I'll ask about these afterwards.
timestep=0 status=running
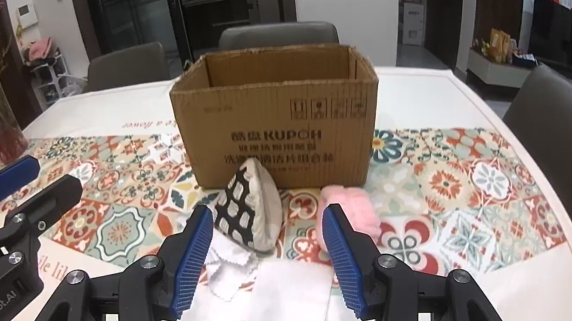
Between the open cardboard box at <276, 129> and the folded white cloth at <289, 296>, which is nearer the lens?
the folded white cloth
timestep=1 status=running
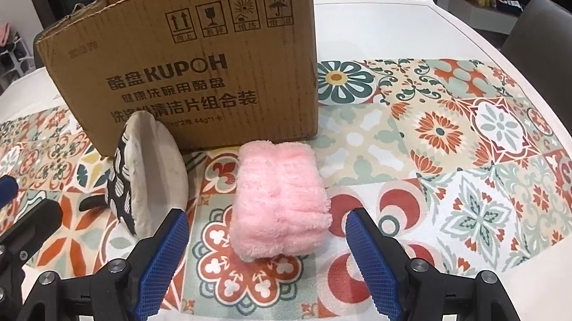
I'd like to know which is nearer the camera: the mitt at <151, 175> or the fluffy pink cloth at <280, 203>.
the fluffy pink cloth
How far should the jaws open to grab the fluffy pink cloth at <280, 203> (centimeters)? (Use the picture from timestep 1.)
5.4 centimetres
